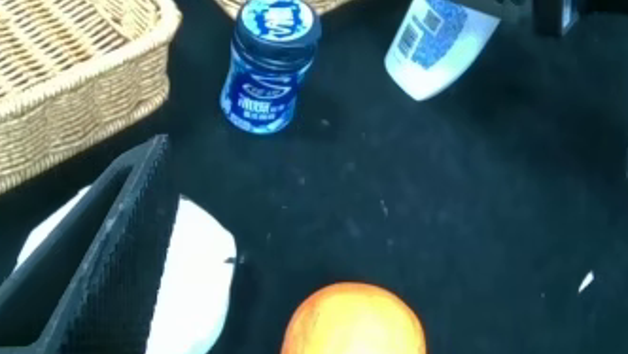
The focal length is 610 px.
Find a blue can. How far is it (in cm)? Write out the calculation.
Location: (279, 31)
Endpoints: (231, 51), (303, 73)
Span in pixels = √((303 − 231)² + (73 − 51)²) = 75 px
Physical span ≈ 4.4 cm
Distance from the camera = focal length × physical span ÷ span in pixels = 610 × 4.4 ÷ 75 = 35.8 cm
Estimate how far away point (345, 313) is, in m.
0.283
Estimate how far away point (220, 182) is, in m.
0.376
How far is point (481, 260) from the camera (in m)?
0.401
